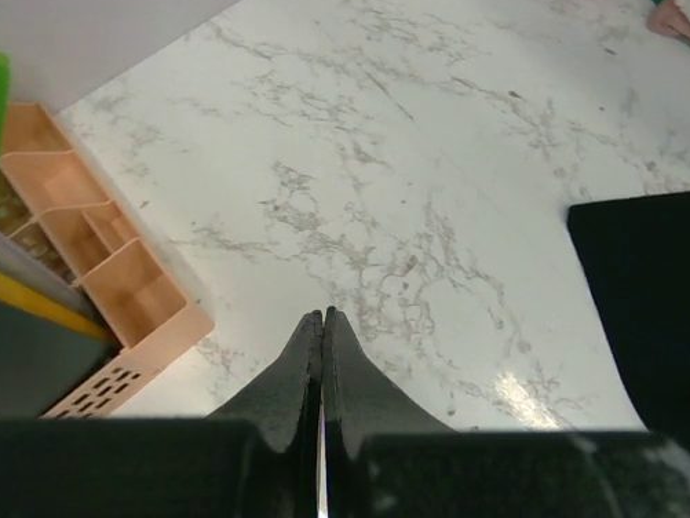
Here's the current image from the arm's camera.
| farther one between the surface at (22, 358) and the surface at (265, 317) | the surface at (265, 317) |
| measured depth of the surface at (642, 247) | 54.8 centimeters |
| measured depth of the surface at (128, 230) | 53.1 centimeters |
